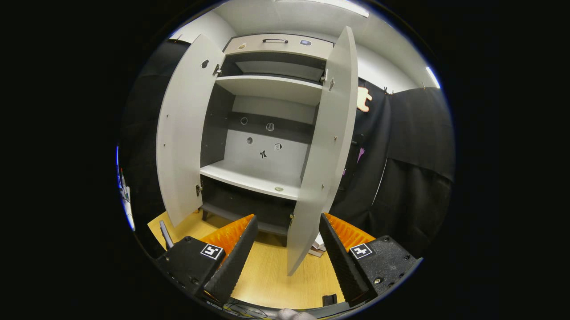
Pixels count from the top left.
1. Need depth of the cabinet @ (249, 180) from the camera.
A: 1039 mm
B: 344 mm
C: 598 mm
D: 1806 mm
C
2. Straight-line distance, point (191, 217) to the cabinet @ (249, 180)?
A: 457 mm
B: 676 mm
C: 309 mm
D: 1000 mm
A
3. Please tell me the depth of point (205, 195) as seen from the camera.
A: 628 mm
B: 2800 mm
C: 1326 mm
A
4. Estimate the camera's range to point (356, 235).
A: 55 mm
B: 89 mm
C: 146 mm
B
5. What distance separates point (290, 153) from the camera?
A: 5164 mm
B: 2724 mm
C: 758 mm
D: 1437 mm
C
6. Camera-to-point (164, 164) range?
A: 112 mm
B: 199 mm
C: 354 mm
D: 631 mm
C
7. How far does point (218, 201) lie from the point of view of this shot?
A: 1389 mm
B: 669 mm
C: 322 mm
B
